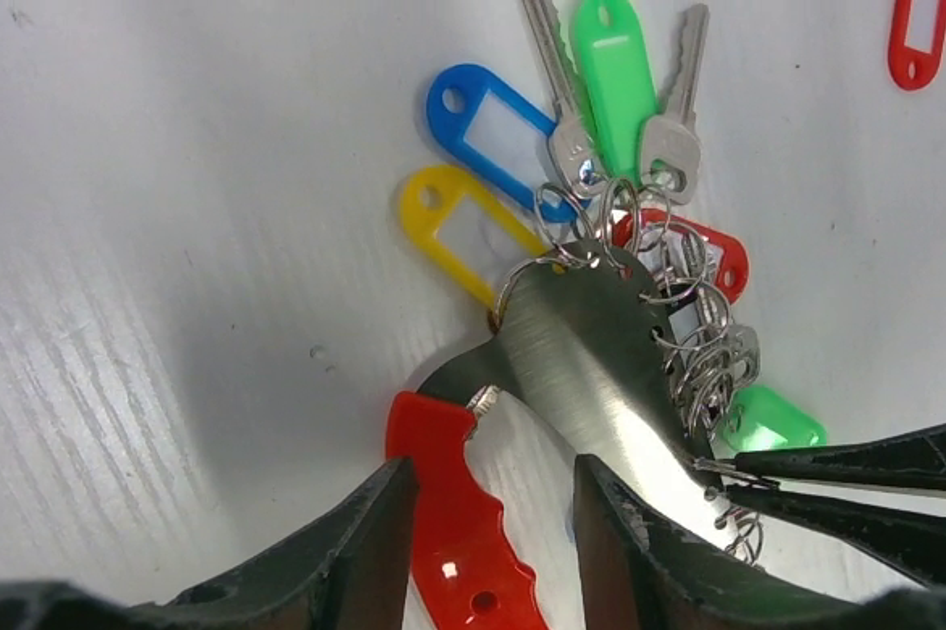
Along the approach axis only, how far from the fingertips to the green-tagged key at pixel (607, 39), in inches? Approximately 3.5in.
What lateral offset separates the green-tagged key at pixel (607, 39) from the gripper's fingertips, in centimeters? 3.0cm to the right.
